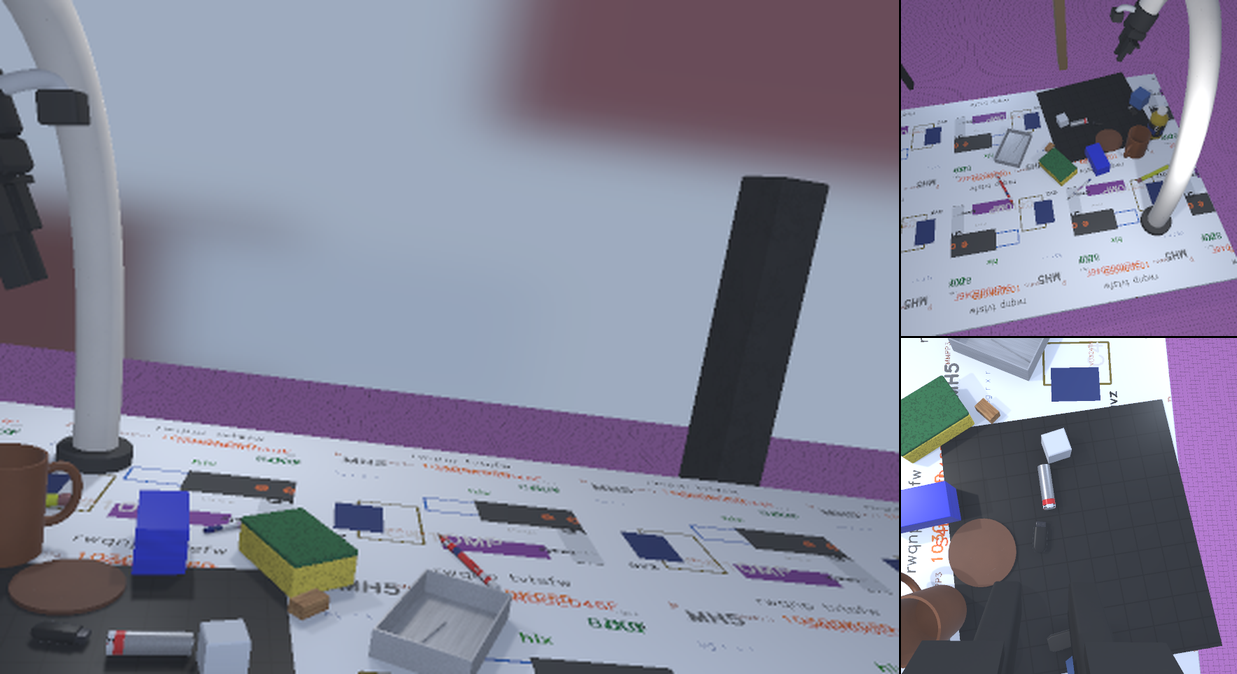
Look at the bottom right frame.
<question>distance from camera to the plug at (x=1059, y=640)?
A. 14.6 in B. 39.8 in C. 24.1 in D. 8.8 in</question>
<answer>A. 14.6 in</answer>
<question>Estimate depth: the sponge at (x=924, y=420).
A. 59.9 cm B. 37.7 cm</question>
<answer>B. 37.7 cm</answer>
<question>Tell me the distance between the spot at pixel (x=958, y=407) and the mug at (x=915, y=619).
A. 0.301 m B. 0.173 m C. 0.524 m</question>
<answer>A. 0.301 m</answer>
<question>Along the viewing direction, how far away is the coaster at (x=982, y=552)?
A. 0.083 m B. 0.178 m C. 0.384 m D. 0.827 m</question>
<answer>C. 0.384 m</answer>
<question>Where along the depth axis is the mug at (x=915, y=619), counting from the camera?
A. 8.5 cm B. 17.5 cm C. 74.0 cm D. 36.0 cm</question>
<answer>D. 36.0 cm</answer>
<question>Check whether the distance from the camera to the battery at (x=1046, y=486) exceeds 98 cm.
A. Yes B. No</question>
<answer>B. No</answer>
